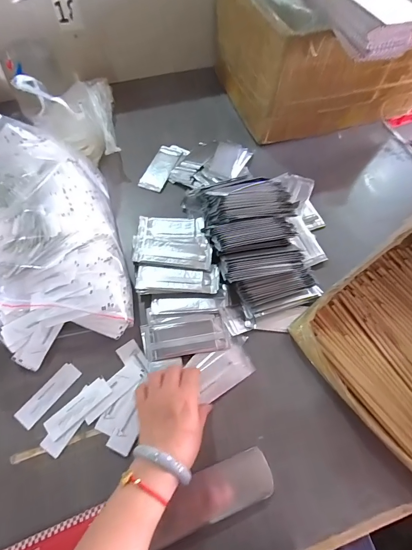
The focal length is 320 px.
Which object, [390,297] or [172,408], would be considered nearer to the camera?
[172,408]

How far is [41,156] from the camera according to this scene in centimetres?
47.0

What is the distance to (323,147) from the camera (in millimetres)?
712

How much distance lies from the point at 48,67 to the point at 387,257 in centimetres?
74.7

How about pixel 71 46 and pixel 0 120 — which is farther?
pixel 71 46

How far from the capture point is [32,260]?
452 mm

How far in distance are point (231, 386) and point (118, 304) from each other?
0.197 meters

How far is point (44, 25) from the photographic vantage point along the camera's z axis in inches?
24.40

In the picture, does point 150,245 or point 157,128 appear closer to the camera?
point 150,245

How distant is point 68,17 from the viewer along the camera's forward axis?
0.638 metres

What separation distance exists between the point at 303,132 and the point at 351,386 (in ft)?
1.754

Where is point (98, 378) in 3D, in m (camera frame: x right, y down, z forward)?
(-0.152, 0.146, 0.446)

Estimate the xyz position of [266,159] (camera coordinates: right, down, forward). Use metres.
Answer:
(0.132, -0.251, 0.689)

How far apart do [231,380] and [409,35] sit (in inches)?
22.20

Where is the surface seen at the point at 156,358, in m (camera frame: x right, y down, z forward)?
(-0.071, 0.121, 0.456)

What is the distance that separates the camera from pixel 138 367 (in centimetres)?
45.5

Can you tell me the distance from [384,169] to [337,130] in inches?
5.40

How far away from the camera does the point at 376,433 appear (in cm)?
39.7

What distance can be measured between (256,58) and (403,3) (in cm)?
23.4

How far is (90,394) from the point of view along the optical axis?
43.7 cm

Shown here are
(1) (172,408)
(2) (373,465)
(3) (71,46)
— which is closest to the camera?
(1) (172,408)

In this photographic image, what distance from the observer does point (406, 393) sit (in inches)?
16.91

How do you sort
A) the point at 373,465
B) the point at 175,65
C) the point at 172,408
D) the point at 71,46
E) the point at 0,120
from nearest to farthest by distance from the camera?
the point at 172,408 → the point at 373,465 → the point at 0,120 → the point at 71,46 → the point at 175,65
